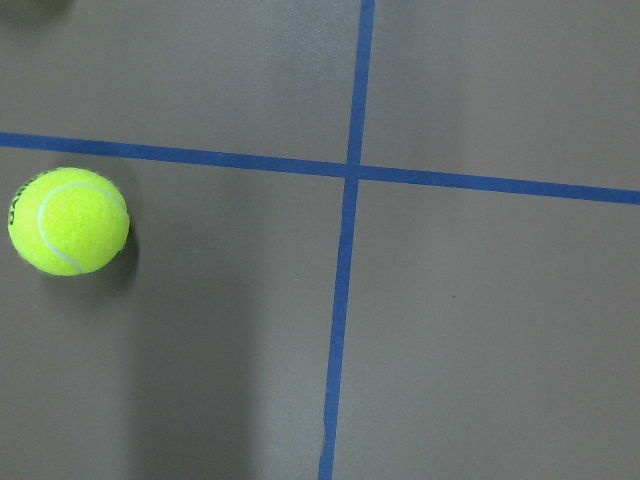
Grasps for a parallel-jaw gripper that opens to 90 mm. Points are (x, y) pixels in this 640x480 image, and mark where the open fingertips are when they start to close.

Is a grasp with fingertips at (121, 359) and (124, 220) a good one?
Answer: No

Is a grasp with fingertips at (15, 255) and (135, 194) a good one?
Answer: Yes

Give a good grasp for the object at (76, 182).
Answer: [[71, 291], [80, 151]]

